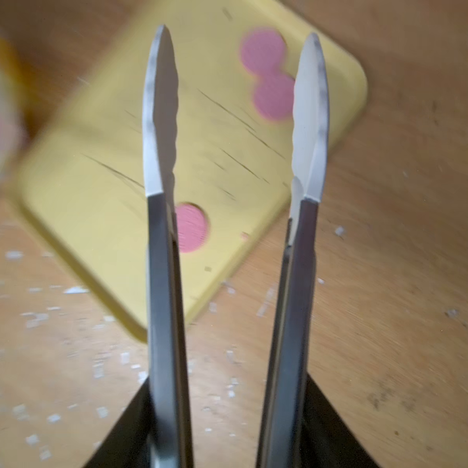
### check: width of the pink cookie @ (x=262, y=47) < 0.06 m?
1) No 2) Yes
2

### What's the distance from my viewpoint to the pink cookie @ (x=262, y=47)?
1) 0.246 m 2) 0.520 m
1

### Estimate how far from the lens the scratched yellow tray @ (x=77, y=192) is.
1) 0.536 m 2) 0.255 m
2

